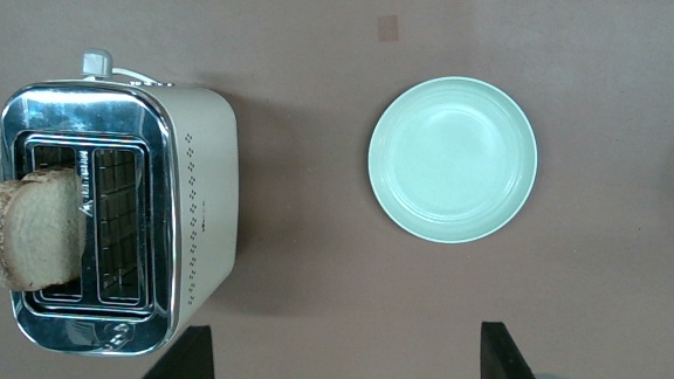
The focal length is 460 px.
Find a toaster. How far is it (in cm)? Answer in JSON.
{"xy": [118, 216], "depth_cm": 42.4}
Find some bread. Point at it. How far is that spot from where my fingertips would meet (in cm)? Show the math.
Where the fingertips would meet: pixel (349, 334), depth ≈ 16.4 cm
Bread: pixel (46, 229), depth ≈ 37.9 cm
Forward = object depth - fingertip depth = 37.9 - 16.4 = 21.5 cm
Right of the fingertips ≈ -26.9 cm
Down from the fingertips ≈ -0.6 cm
Distance = √(forward² + right² + down²) = √(21.5² + (-26.9)² + (-0.6)²) = 34.4 cm
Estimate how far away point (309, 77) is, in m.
0.55
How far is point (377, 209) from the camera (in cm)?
57.1
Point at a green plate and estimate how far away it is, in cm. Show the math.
Location: (453, 159)
Edges: (368, 160), (537, 160)
Apparent size = 537 - 368 = 169 px
Actual size ≈ 20.3 cm
Depth = focal length · actual size / apparent size = 460 · 20.3 / 169 = 55.3 cm
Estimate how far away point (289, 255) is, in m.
0.58
